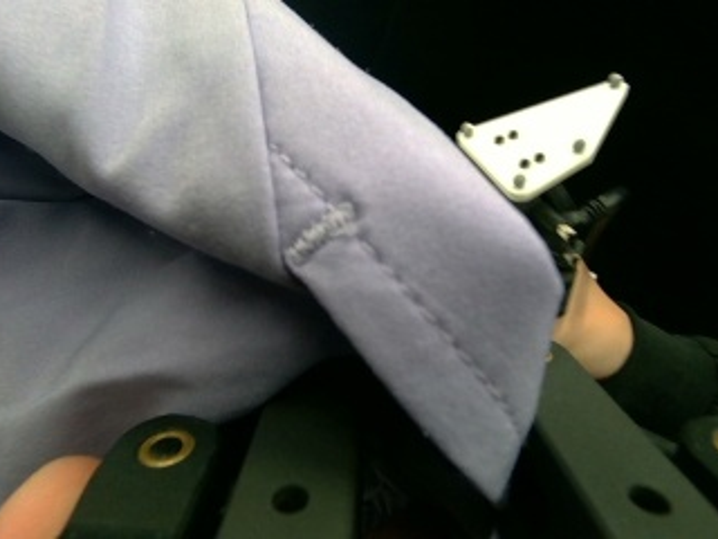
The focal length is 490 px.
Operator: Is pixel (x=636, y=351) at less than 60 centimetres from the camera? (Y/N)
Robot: Y.
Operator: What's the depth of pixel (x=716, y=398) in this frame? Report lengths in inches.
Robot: It's 12.2 inches away.
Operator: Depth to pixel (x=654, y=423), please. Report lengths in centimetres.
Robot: Around 29.7 centimetres.
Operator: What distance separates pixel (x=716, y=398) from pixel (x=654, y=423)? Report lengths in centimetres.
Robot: About 5.0 centimetres apart.
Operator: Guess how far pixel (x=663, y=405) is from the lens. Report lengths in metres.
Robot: Looks like 0.296 metres.
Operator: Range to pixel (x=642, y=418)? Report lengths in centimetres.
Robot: 29.6 centimetres or so.
